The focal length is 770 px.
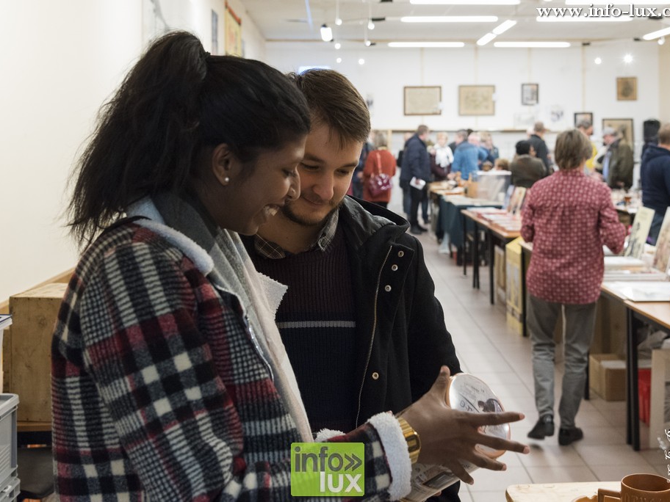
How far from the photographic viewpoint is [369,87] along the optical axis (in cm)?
1779

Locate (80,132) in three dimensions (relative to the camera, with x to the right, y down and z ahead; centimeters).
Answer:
(-156, -73, 467)

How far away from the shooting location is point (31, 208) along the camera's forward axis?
3730 millimetres

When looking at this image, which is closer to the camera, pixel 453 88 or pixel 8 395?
pixel 8 395

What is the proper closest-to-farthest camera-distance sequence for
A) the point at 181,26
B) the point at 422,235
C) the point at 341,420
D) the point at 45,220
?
the point at 341,420 → the point at 45,220 → the point at 181,26 → the point at 422,235

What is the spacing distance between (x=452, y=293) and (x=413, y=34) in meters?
9.21

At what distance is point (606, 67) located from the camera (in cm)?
1783

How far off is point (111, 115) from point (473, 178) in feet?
34.6

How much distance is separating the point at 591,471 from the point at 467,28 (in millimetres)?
12789

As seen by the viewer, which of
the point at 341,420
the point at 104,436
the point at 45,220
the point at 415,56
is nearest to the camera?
the point at 104,436

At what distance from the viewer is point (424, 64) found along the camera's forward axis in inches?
701

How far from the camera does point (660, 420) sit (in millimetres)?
4107

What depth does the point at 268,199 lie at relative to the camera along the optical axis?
1016mm

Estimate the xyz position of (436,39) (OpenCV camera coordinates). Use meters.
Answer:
(2.24, -4.67, 16.88)

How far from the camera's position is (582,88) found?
17.9 meters

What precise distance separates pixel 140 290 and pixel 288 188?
261 millimetres

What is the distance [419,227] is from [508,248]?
258 inches

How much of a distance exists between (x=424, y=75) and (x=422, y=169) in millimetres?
4969

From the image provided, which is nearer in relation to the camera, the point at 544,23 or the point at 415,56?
the point at 544,23

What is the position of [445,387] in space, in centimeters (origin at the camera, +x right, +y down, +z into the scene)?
(15, 19, 106)

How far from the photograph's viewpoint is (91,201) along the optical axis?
98cm

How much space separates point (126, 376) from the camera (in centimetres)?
86

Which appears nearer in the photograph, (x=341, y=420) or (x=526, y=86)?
(x=341, y=420)
